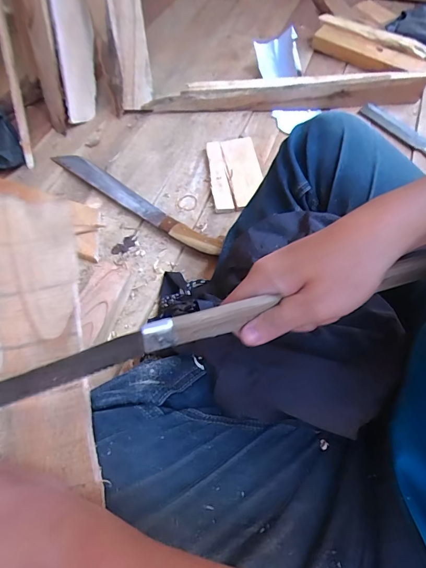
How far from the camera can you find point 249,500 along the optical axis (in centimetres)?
23.9

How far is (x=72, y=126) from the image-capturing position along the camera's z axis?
0.783m

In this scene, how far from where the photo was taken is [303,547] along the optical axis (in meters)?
0.233

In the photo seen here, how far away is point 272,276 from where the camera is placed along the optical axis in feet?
0.781

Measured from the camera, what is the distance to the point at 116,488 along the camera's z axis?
22.8 centimetres

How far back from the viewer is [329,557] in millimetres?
236

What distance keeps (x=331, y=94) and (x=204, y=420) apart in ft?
2.476

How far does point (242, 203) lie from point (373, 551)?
0.525 metres

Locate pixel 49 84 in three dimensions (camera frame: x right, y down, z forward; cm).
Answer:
(-33.6, -41.0, 73.2)

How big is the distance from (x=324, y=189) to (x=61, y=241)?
286mm

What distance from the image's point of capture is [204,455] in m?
0.247

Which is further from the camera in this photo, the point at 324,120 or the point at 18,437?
the point at 324,120

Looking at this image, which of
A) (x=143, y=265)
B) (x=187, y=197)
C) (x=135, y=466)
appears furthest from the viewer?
(x=187, y=197)

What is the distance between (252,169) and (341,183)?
327mm

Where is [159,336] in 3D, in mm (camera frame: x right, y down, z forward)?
(-34, 33, 223)

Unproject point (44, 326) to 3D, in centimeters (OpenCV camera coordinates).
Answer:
(-13.5, 3.4, 28.4)

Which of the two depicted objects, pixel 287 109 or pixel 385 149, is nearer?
pixel 385 149

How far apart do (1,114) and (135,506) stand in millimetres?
755

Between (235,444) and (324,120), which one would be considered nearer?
(235,444)

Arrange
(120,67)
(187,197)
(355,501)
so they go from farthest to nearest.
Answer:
(120,67) > (187,197) > (355,501)

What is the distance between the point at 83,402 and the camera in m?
0.251

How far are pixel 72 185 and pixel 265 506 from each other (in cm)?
65.4

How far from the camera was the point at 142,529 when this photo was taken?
22.0 cm
